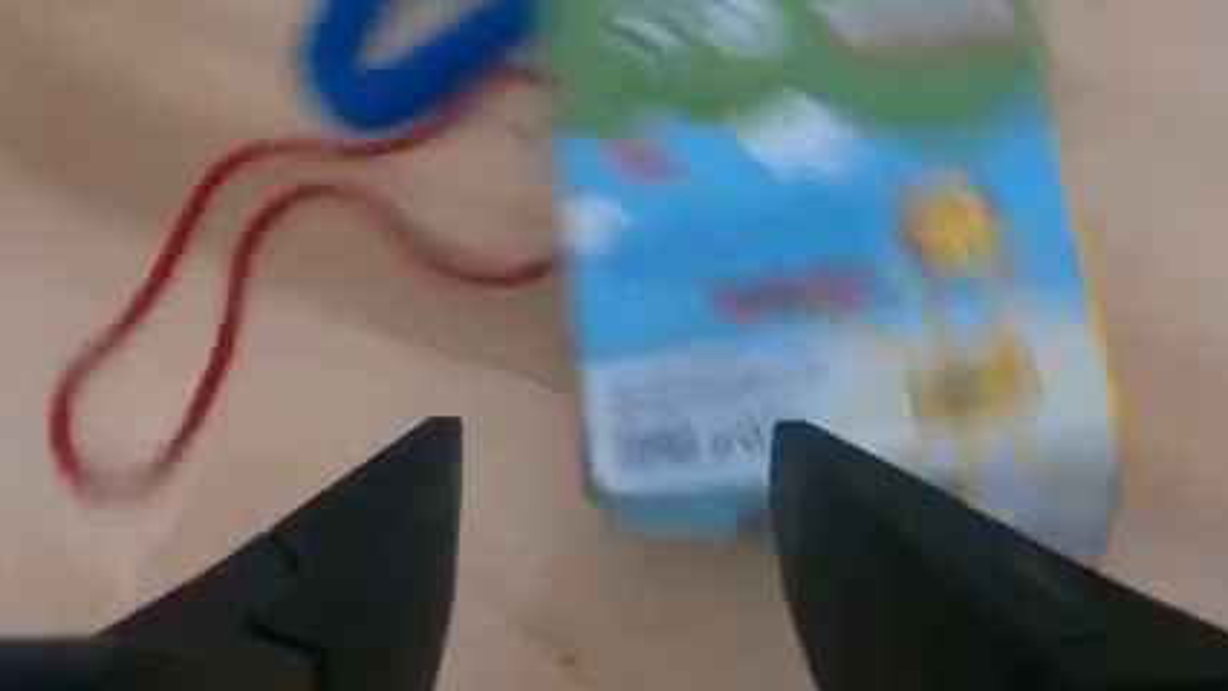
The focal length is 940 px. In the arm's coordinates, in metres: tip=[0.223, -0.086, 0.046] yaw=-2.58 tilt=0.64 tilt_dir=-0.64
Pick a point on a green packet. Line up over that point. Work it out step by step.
Green packet: at (827, 203)
Where the gripper would land: (667, 466)
Error right in the picture ≈ 0.024 m
Error up in the picture ≈ 0.038 m
Picture right, in the arm's axes = (cos(yaw), sin(yaw)) = (cos(-2.58), sin(-2.58)) = (-0.846, -0.533)
Picture up, in the arm's axes = (-sin(yaw), cos(yaw)) = (0.533, -0.846)
Move = error right × picture right + error up × picture up = 0.024 × (-0.846, -0.533) + 0.038 × (0.533, -0.846) = (0.000, -0.045) m
Goal = tip + move = (0.223, -0.086) + (0.000, -0.045) = (0.223, -0.131) m
Distance to move = √(0.000² + (-0.045)²) = 0.045 m
Lined up already (within 0.02 m)? 0.045 ≥ 0.02, so no
